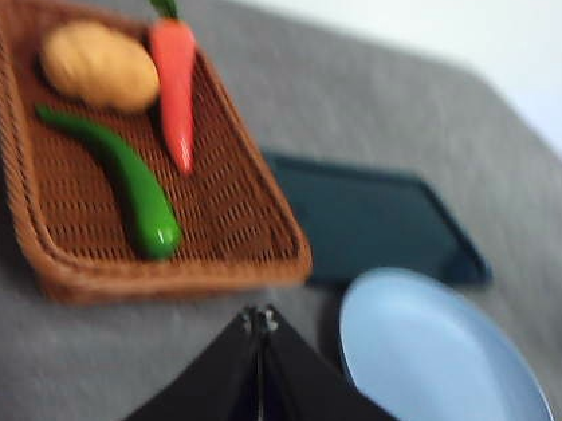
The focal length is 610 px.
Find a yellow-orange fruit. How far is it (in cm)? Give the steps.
Location: (99, 66)
Edge pixels: (86, 102), (114, 28)
Size in the image = √((114 - 86)² + (102 - 28)²) = 79 px
Actual size ≈ 6.4 cm
Depth = focal length · actual size / size in the image = 610 · 6.4 / 79 = 49.4 cm
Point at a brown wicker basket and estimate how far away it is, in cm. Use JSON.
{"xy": [28, 221], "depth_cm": 32.2}
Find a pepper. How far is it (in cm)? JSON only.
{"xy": [118, 176], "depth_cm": 43.0}
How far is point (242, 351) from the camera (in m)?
0.106
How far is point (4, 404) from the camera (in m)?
0.311
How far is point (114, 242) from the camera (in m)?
0.411
